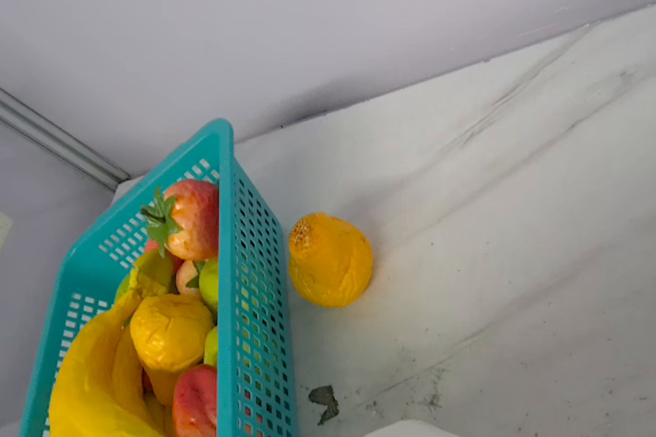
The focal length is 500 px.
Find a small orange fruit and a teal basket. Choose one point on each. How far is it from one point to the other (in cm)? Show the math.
Small orange fruit: at (330, 249), depth ≈ 34.6 cm
Teal basket: at (256, 378), depth ≈ 33.4 cm
Gap in the image plane ≈ 9.6 cm
Depth gap = 34.6 - 33.4 = 1.2 cm
Distance = √(gap in the image plane² + depth gap²) = √(9.6² + 1.2²) = 9.7 cm
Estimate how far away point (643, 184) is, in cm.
28.8
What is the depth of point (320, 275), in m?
0.353
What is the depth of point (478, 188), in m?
0.358
